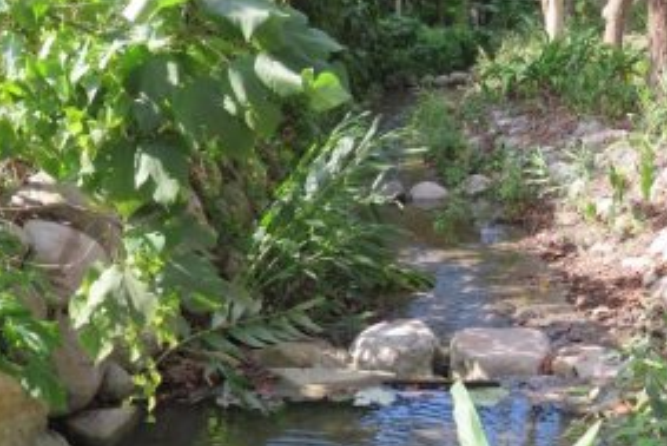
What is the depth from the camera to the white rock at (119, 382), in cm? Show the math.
Edges: (113, 360), (113, 404)
Real size parallel to the image plane ≈ 19.5 cm
Apparent size = 404 - 360 = 44 px
Focal length ≈ 1030 px
Distance = focal length · real size / apparent size = 1030 · 19.5 / 44 = 456.5 cm
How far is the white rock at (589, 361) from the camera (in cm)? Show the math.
Edges: (550, 359), (617, 369)
Real size parallel to the image plane ≈ 33.0 cm
Apparent size = √((617 - 550)² + (369 - 359)²) = 68 px
Distance = focal length · real size / apparent size = 1030 · 33.0 / 68 = 499.9 cm
